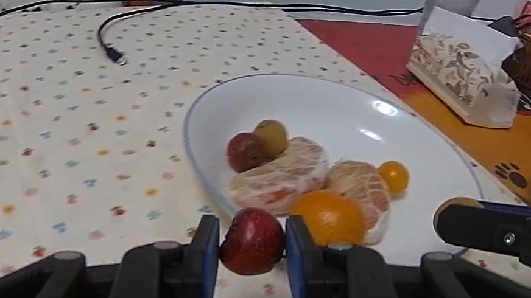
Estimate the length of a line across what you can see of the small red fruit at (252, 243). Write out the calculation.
Physical size ≈ 1.9 cm
Edge pixels: (227, 231), (281, 257)
Apparent size = √((281 − 227)² + (257 − 231)²) = 60 px
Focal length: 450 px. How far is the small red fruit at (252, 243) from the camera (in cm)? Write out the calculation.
Depth = focal length × physical size ÷ apparent size = 450 × 1.9 ÷ 60 = 14.2 cm
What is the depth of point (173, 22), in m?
0.531
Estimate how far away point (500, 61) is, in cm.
46.5
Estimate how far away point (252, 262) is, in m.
0.137
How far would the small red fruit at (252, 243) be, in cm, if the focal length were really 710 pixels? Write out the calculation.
Depth = focal length × physical size ÷ apparent size = 710 × 1.9 ÷ 60 = 22.5 cm
